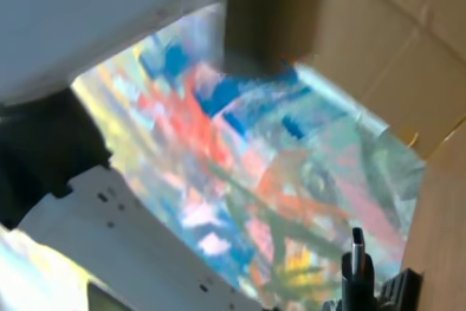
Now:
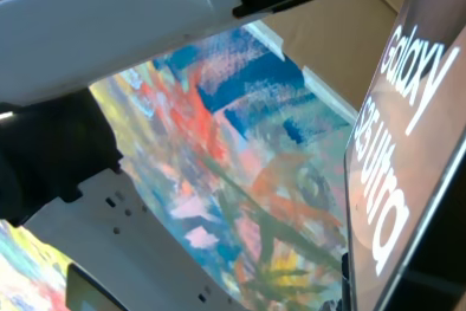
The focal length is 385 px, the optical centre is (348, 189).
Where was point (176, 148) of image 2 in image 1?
[180, 156]
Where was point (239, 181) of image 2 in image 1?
[245, 183]
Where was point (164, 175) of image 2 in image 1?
[171, 185]
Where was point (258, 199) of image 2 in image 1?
[265, 199]
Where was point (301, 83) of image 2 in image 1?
[294, 78]
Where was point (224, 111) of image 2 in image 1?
[222, 114]
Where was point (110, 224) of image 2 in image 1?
[104, 218]
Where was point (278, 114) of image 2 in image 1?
[276, 111]
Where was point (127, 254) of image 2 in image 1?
[121, 250]
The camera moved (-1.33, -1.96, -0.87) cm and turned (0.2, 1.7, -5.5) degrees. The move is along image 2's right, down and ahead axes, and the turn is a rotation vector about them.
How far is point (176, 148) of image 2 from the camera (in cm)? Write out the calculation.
In image 1: (180, 156)
Lens distortion: small
Without the rotation = (180, 156) rotated by (-0.2, -1.7, 5.5) degrees = (170, 140)
Parallax in y = 140 − 148 = -8 px, too small to triangulate
Depth ≈ 111.6 cm
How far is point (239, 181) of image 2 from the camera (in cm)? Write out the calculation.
In image 1: (245, 183)
Lens distortion: small
Without the rotation = (245, 183) rotated by (-0.2, -1.7, 5.5) degrees = (234, 174)
Parallax in y = 174 − 181 = -7 px, too small to triangulate
Depth ≈ 108.8 cm
